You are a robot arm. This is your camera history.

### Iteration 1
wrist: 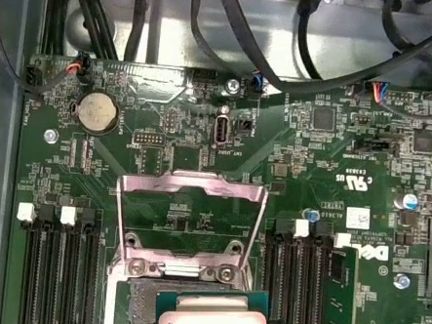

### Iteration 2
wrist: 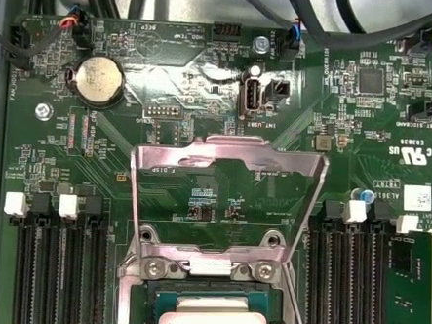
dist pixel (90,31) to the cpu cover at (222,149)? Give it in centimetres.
9.3 cm
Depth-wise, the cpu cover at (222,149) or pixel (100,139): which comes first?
The cpu cover at (222,149)
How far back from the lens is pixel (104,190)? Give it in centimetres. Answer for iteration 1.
20.0 cm
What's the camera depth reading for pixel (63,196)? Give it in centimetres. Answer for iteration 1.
19.7 cm
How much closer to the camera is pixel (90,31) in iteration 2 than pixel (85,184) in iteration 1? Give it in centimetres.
3.3 cm
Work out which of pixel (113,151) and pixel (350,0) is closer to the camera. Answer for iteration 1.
Pixel (113,151)
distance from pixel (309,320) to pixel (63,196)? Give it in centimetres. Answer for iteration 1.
14.4 cm
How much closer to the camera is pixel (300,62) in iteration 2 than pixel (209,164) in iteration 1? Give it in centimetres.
2.8 cm
